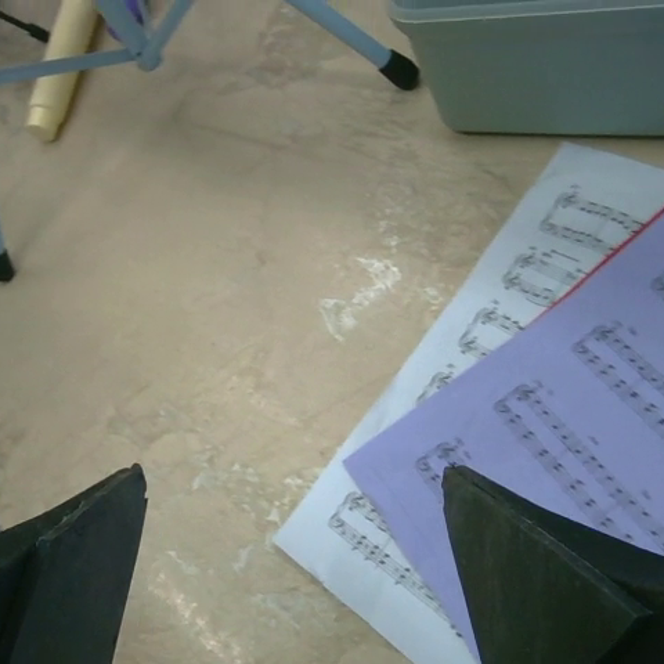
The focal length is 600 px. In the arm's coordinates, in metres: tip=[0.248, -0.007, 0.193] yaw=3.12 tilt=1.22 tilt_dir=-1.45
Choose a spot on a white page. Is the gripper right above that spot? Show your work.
White page: at (599, 192)
Spot straight below the gripper: (425, 562)
Error right in the picture ≈ 0.122 m
Error up in the picture ≈ 0.197 m
Picture right, in the arm's axes = (cos(yaw), sin(yaw)) = (cos(3.12), sin(3.12)) = (-1.000, 0.022)
Picture up, in the arm's axes = (-sin(yaw), cos(yaw)) = (-0.022, -1.000)
Move = error right × picture right + error up × picture up = 0.122 × (-1.000, 0.022) + 0.197 × (-0.022, -1.000) = (-0.126, -0.194) m
New position = tip + move = (0.248, -0.007) + (-0.126, -0.194) = (0.122, -0.201) m
Length of the move = √((-0.126)² + (-0.194)²) = 0.231 m
Lined up (within 0.02 m)? 0.231 ≥ 0.02, so no
